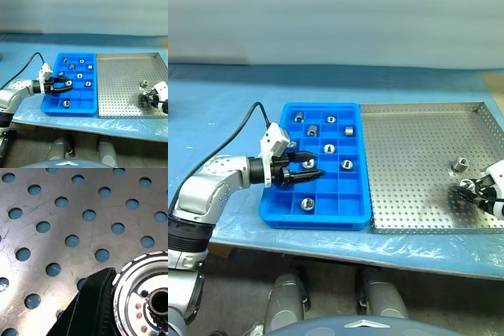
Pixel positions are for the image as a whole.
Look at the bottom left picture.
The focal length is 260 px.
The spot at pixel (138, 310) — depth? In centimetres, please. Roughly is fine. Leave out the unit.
8

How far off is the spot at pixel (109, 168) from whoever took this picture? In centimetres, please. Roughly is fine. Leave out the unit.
14

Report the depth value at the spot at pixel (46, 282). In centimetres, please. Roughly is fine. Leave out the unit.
12

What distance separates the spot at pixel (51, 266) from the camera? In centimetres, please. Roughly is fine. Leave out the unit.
12

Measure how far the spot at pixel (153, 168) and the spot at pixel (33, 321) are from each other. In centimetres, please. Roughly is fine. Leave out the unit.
10

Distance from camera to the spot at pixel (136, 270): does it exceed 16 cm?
no

